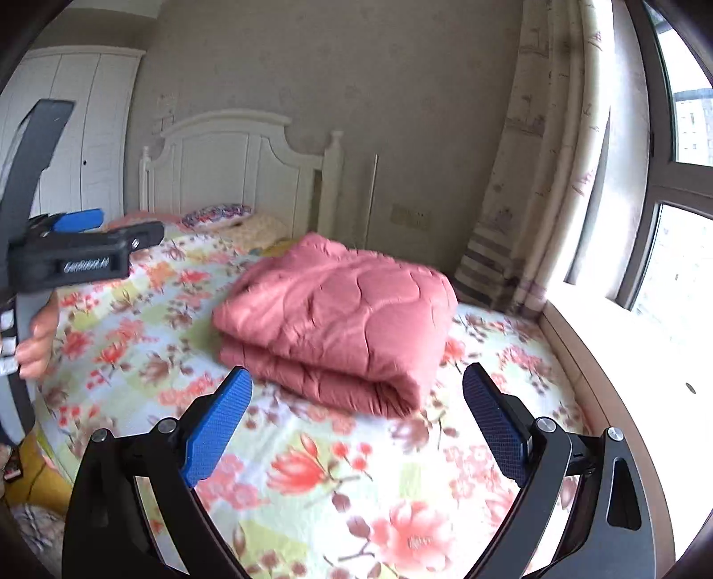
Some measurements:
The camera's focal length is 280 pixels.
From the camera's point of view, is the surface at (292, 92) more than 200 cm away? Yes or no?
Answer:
No.
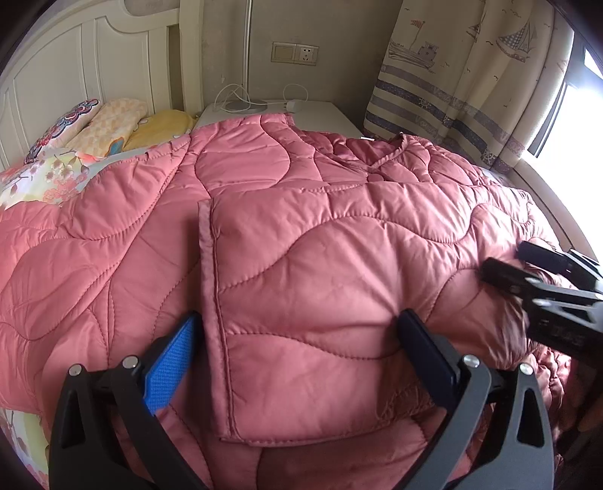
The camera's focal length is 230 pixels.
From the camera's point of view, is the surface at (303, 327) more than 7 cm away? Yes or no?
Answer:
Yes.
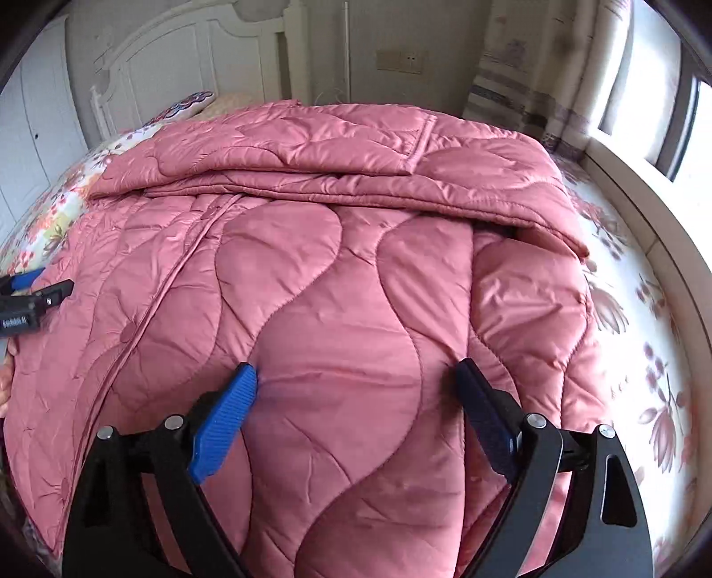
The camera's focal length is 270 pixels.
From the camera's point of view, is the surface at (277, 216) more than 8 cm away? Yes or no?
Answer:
Yes.
